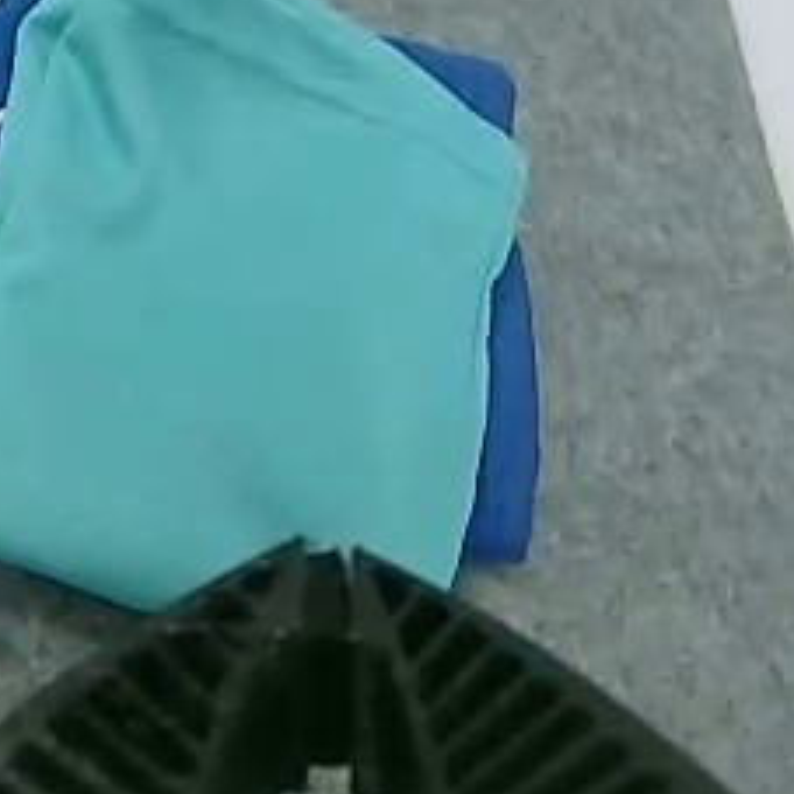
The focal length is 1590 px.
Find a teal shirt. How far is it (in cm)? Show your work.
Pixel: (215, 316)
Edges: (132, 607), (334, 11)
Span in pixels = √((334 - 132)² + (607 - 11)²) = 629 px
Real span ≈ 16.0 cm
Distance = focal length · real span / span in pixels = 1590 · 16.0 / 629 = 40.4 cm
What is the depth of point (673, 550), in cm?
51.6
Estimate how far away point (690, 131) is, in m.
0.605
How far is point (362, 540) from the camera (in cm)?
39.2
